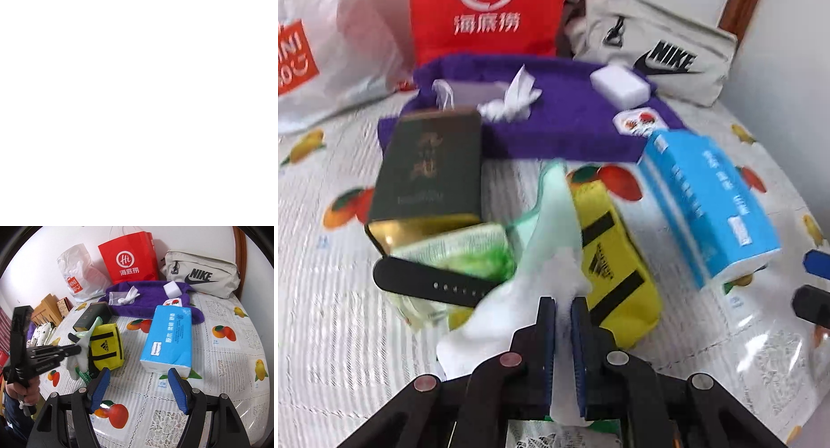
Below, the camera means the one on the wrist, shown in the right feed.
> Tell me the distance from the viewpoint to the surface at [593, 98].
370 millimetres.
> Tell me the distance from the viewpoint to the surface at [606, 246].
179 millimetres.
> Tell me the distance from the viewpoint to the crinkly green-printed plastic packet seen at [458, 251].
158 millimetres.
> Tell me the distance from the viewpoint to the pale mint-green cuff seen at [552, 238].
141 millimetres.
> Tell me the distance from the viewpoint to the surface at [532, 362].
78 millimetres.
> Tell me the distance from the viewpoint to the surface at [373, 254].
192 millimetres.
